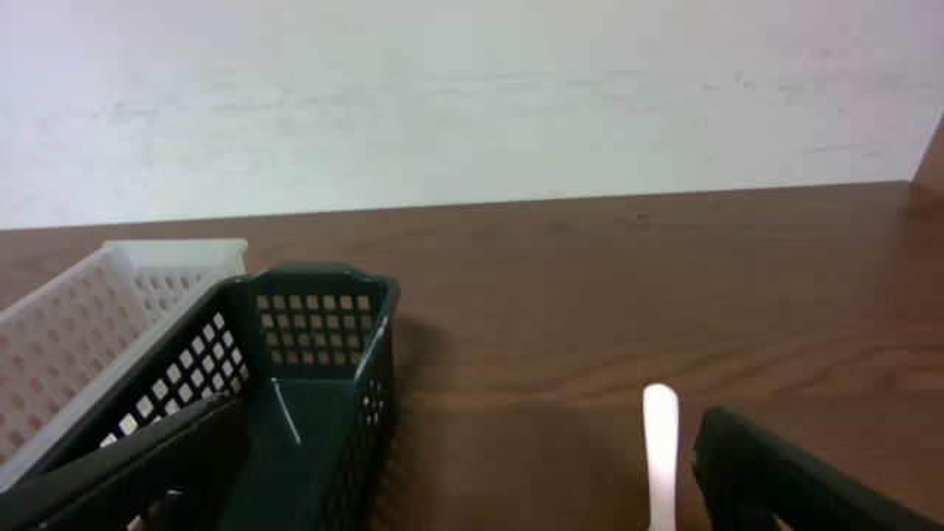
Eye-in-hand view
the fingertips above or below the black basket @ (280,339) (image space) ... Below
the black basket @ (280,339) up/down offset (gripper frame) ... 11.9cm down
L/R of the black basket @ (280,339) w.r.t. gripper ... Left
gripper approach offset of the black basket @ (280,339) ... 21.3cm
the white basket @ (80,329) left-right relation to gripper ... Left
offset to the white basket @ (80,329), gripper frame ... 28.6cm to the left, 11.7cm down and 22.2cm forward
